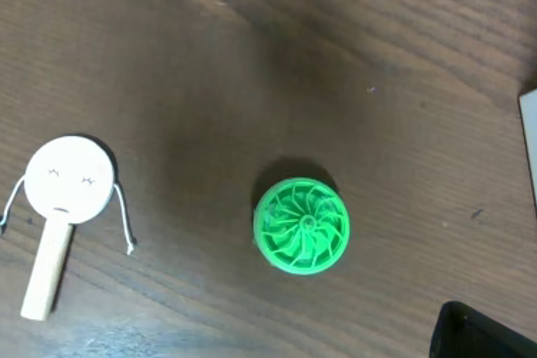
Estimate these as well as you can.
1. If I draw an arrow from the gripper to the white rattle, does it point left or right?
left
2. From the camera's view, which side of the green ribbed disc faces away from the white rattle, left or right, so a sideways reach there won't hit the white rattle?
right
